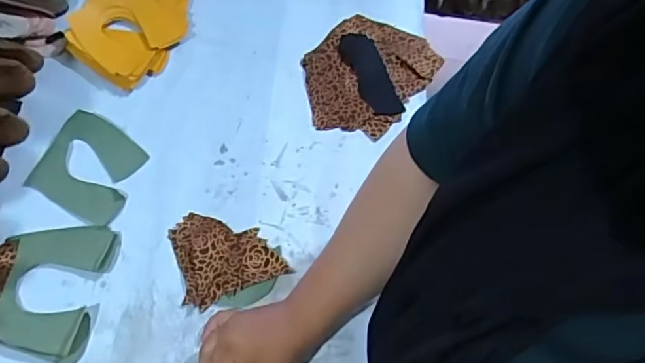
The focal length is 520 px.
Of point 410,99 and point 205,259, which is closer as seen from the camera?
point 205,259

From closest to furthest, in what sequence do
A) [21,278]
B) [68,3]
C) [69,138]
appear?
1. [21,278]
2. [69,138]
3. [68,3]

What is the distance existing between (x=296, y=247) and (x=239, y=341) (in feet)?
0.52

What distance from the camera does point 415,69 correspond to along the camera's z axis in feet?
2.53

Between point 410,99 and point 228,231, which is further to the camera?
point 410,99

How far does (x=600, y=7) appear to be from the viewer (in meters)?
0.27

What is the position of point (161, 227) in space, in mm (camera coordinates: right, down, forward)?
(-202, 57, 658)

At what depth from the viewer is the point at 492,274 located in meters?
0.29

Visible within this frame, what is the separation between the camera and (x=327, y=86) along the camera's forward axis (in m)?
0.75

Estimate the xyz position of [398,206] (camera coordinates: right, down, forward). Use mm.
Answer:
(74, 24, 510)

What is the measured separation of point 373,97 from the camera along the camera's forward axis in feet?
2.44

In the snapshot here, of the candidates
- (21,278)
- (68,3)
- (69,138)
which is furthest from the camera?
(68,3)

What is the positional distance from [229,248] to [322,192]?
14.0 centimetres

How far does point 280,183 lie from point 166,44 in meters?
0.28

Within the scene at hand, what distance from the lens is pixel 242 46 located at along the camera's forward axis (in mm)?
785

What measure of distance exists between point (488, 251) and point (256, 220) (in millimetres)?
412

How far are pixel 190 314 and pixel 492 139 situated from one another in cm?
43.5

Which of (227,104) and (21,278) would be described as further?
(227,104)

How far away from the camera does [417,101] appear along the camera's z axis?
29.50 inches

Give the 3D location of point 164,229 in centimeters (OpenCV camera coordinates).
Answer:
(-19.8, 6.0, 65.8)

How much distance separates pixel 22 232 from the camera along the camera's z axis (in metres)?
0.65

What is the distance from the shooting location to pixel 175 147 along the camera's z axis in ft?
2.31

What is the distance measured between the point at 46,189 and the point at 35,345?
7.87 inches
